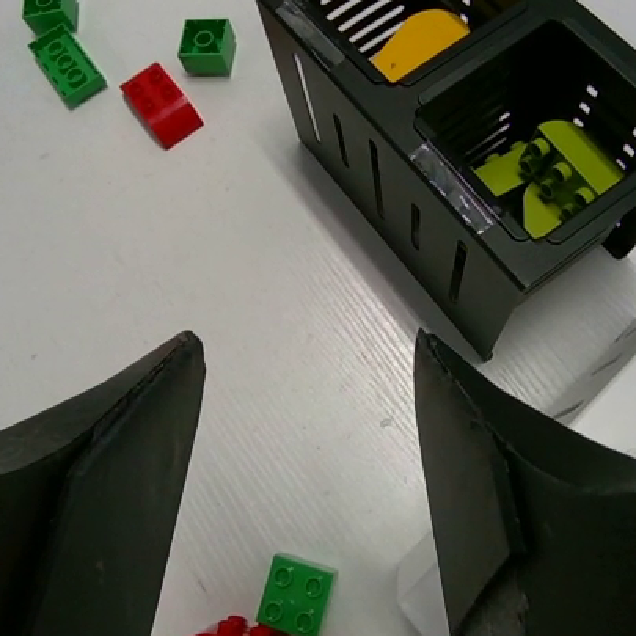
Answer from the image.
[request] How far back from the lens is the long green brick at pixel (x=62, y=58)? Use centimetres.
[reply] 44.6 centimetres.
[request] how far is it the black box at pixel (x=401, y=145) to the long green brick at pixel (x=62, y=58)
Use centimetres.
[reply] 31.7 centimetres
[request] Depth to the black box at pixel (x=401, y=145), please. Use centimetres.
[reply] 25.2 centimetres.
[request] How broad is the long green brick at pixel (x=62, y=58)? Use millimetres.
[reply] Probably around 31 millimetres.
